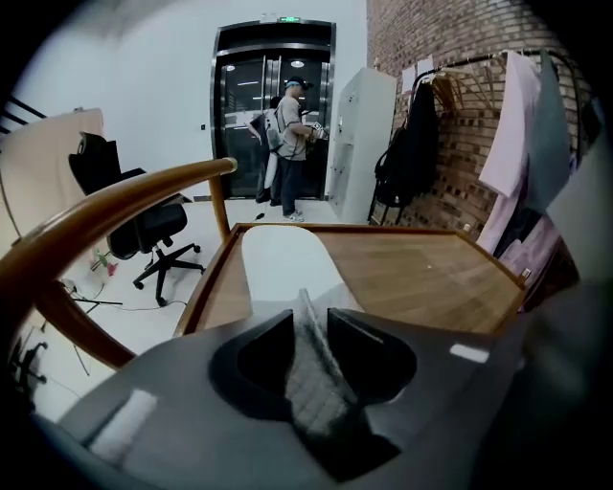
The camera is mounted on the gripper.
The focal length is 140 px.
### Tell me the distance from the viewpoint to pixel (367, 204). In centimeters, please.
168.9

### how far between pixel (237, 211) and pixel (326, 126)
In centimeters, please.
199.4

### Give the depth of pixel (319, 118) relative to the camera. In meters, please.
1.969

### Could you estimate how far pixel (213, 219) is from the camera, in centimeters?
180.1

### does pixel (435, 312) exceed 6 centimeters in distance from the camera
yes

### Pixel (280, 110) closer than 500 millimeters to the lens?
no

